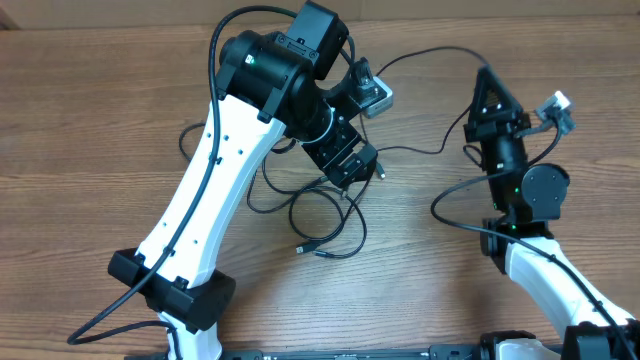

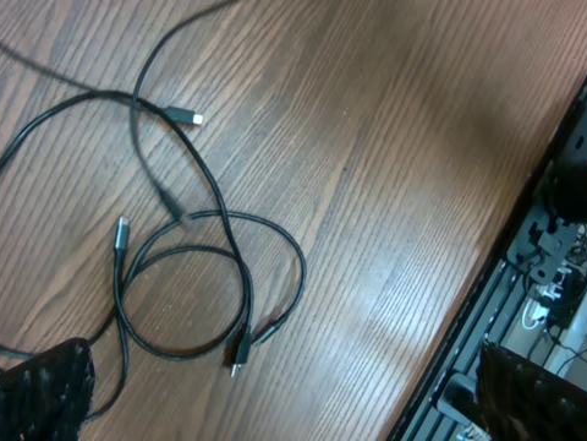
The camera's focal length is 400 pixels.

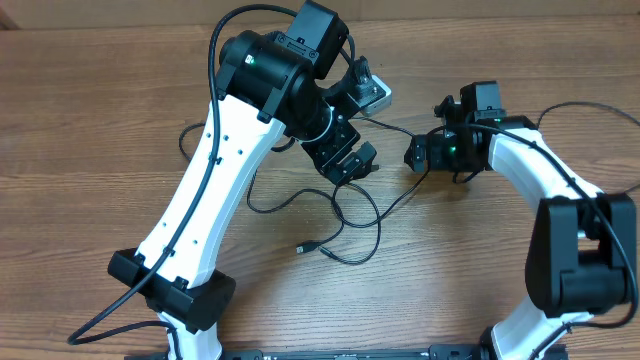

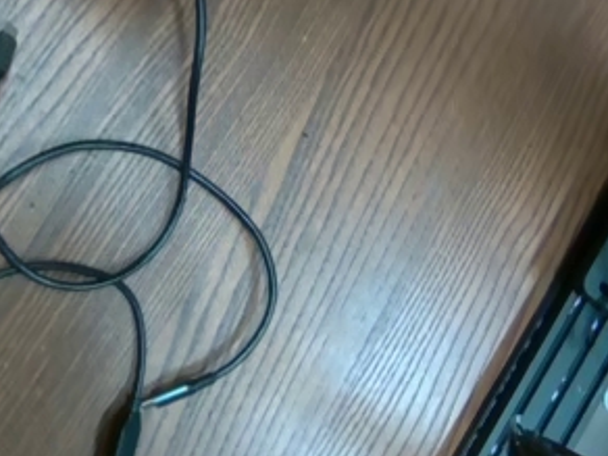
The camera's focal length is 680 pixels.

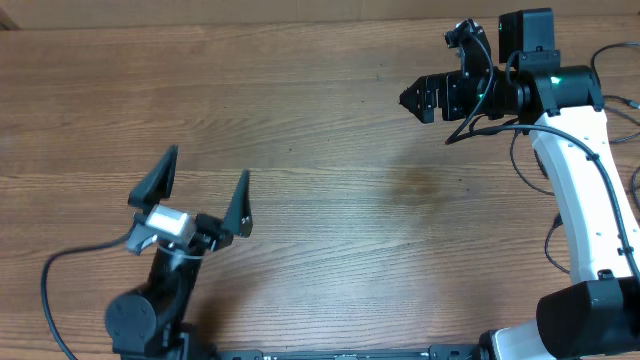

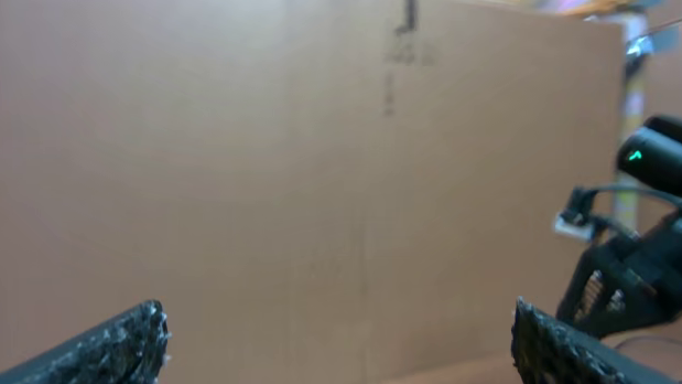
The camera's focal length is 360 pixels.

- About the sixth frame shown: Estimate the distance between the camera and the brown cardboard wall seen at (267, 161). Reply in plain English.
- The depth is 607 millimeters.
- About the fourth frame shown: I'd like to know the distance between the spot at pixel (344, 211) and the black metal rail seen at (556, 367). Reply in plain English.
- approx 172 millimeters
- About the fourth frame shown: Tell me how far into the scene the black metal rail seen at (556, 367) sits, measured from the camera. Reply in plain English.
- Approximately 461 millimeters.
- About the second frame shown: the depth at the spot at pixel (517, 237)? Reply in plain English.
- Close to 424 millimeters.
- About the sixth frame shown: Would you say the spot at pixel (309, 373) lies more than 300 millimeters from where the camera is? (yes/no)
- Yes.
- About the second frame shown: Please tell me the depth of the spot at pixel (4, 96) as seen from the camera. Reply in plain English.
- It's roughly 321 millimeters from the lens.
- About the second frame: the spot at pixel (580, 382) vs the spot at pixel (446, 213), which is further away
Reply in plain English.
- I'd go with the spot at pixel (580, 382).
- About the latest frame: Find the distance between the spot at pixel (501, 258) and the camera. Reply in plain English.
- About 788 millimeters from the camera.
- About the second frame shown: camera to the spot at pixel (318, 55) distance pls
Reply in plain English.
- 387 millimeters, roughly.
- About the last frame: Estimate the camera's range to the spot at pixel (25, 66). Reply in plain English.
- Depth: 493 millimeters.
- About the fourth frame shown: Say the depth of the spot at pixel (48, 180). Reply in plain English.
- About 348 millimeters.
